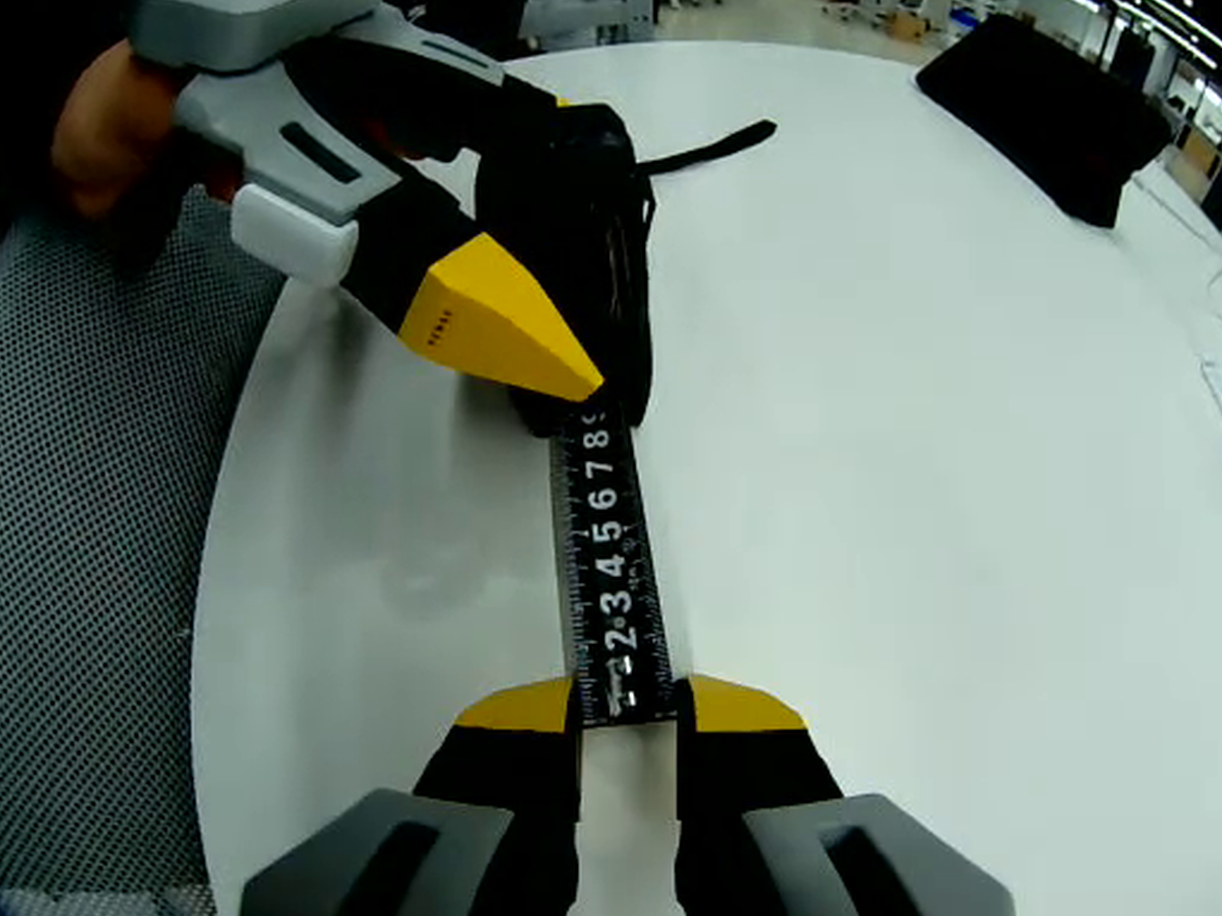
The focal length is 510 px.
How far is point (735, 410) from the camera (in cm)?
17.0
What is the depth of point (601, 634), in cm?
11.0
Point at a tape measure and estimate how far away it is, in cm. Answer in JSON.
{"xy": [618, 656], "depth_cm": 10.8}
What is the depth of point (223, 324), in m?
0.20
